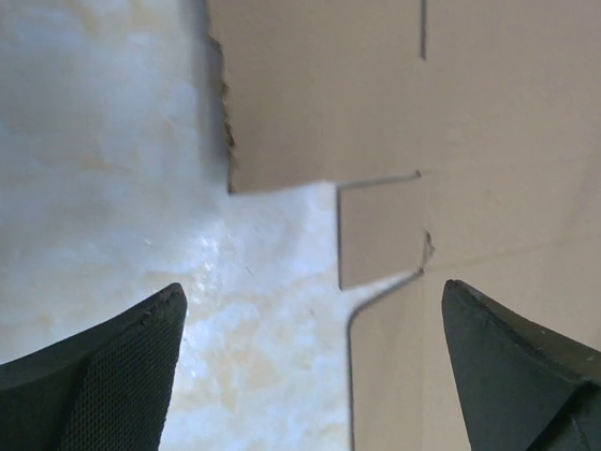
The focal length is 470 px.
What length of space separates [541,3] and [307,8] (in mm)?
155

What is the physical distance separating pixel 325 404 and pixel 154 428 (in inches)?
6.00

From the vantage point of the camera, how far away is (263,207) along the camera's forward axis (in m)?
0.21

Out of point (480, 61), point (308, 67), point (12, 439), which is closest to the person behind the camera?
point (12, 439)

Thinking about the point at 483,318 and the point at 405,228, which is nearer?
the point at 483,318

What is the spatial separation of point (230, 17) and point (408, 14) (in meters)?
0.10

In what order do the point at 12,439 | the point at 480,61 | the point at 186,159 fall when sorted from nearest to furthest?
the point at 12,439 → the point at 186,159 → the point at 480,61

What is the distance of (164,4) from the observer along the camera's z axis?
17.6cm

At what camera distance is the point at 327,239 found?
0.24 m

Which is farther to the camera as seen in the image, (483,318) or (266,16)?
(266,16)

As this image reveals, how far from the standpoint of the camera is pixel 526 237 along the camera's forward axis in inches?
11.83

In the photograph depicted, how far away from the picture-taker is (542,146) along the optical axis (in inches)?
11.42

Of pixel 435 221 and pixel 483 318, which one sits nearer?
pixel 483 318

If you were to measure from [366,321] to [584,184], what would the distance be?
18.6 centimetres

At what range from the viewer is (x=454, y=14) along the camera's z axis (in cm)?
24.8

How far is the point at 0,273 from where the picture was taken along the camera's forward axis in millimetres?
161

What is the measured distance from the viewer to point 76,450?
81 mm

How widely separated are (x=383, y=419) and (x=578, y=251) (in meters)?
0.18

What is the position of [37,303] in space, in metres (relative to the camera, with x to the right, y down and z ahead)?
(-0.094, 0.028, 0.168)

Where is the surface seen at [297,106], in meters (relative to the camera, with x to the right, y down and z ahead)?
(-0.001, -0.055, 0.214)

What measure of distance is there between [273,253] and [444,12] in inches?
6.30

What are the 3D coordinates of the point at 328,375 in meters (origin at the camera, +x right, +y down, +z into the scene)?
(0.016, 0.082, 0.252)

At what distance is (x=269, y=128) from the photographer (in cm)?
20.8
